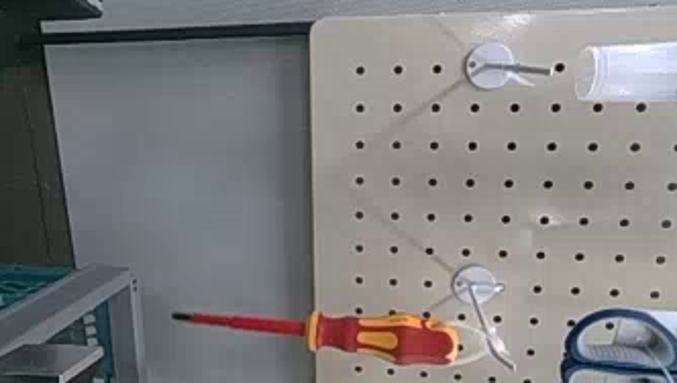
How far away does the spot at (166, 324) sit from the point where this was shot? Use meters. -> 0.452 m
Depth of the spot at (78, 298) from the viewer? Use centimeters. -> 24.4 cm
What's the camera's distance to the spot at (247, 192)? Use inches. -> 16.0 in
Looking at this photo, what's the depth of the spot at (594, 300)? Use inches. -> 14.3 in
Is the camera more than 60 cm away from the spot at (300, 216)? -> No
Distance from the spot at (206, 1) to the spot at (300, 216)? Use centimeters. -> 20.4 cm
